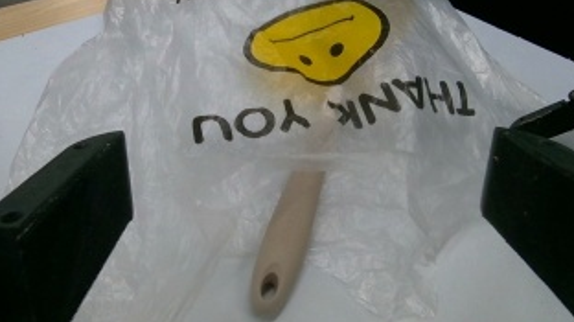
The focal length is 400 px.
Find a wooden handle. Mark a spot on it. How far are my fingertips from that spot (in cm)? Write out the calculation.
Where the fingertips would meet: at (299, 149), depth ≈ 11.4 cm
Wooden handle: at (286, 241), depth ≈ 21.2 cm
Forward = object depth - fingertip depth = 21.2 - 11.4 = 9.8 cm
Right of the fingertips ≈ 0.1 cm
Down from the fingertips ≈ 5.5 cm
Distance = √(forward² + right² + down²) = √(9.8² + 0.1² + 5.5²) = 11.2 cm
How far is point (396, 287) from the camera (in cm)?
20.6
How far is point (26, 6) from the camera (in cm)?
40.6
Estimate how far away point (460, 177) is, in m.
0.264
